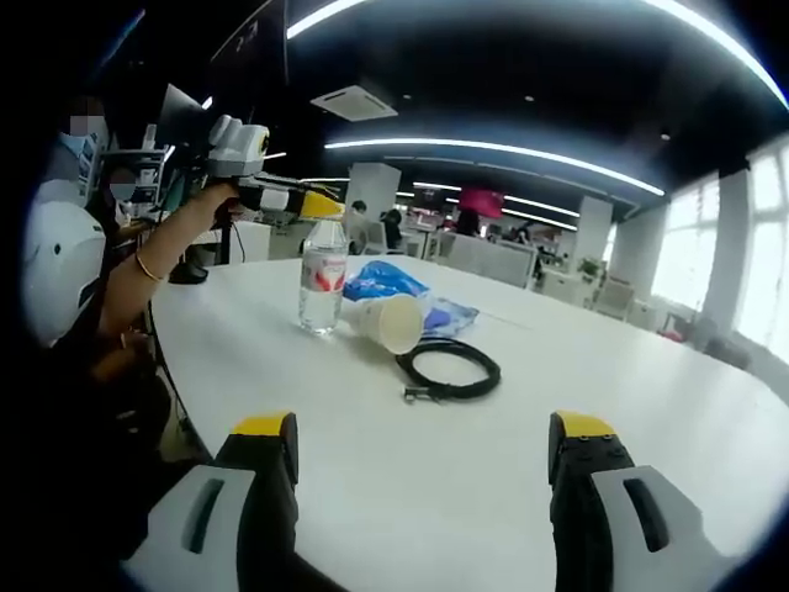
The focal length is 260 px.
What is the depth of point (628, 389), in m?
0.339
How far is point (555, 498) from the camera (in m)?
0.062
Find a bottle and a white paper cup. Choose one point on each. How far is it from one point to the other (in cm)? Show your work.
Bottle: at (324, 259), depth: about 32.3 cm
White paper cup: at (390, 321), depth: about 30.9 cm
Difference across the image: about 11.8 cm
Depth difference = 32.3 - 30.9 = 1.4 cm
Straight-line distance = sqrt(difference across the image^2 + depth difference^2) = sqrt(11.8^2 + 1.4^2) = 11.9 cm
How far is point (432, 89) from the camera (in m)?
2.559
